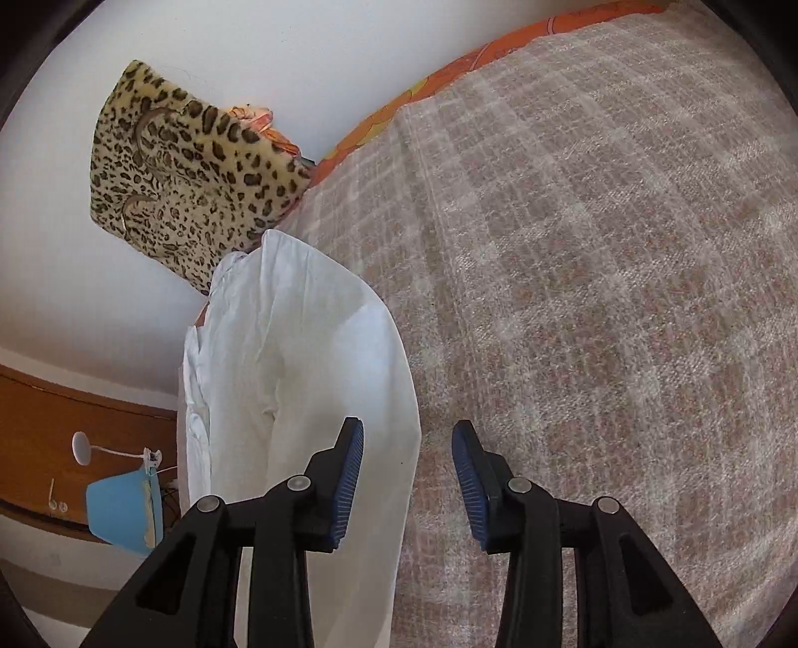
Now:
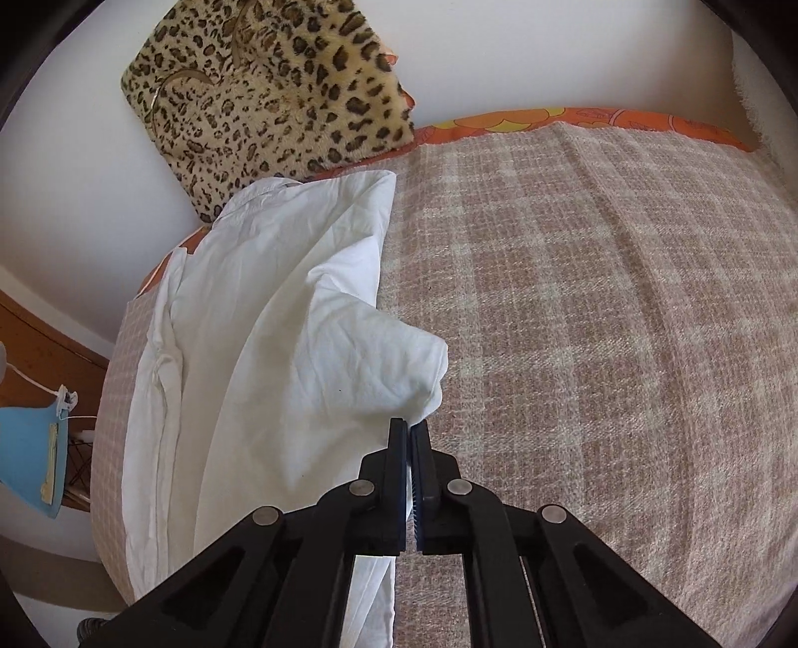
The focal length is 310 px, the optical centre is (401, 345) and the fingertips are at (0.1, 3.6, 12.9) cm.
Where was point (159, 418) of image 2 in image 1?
[200, 458]
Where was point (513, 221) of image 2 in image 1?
[347, 254]
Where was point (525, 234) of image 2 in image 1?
[351, 265]
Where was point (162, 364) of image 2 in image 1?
[193, 420]
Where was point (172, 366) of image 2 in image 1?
[199, 420]
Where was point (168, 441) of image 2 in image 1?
[206, 474]
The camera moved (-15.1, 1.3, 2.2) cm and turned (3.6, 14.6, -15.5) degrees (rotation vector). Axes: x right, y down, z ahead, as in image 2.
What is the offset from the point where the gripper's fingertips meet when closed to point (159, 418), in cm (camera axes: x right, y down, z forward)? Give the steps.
Same point in image 1: (200, 458)
Lens distortion: too large to triangulate
Depth: about 22.1 cm
Right of the camera: about -23.1 cm
Down from the camera: about 7.0 cm
Offset = (right, down, depth) - fingertips = (-23.1, 7.0, 22.1) - (0.1, 3.6, 12.9) = (-23.2, 3.4, 9.2) cm
Between the fingers? no
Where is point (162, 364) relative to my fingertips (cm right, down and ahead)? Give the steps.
Same point in image 1: (193, 420)
Lens distortion: too large to triangulate
Depth: about 23.0 cm
Right of the camera: about -23.0 cm
Down from the camera: about 1.8 cm
Offset = (right, down, depth) - fingertips = (-23.0, 1.8, 23.0) - (0.1, 3.6, 12.9) = (-23.1, -1.8, 10.1) cm
Between the fingers? no
